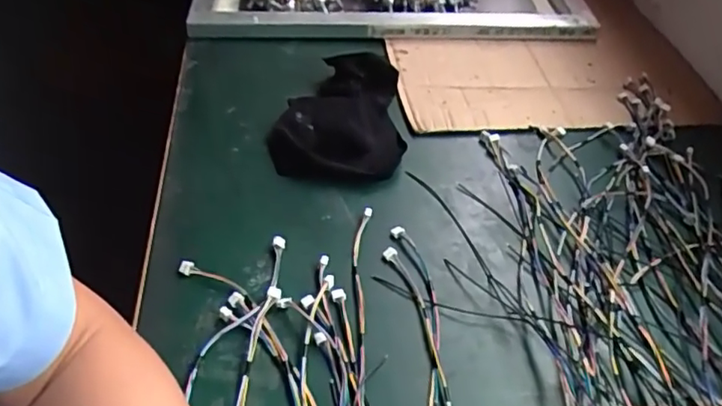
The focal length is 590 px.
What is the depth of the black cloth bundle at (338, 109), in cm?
60.6
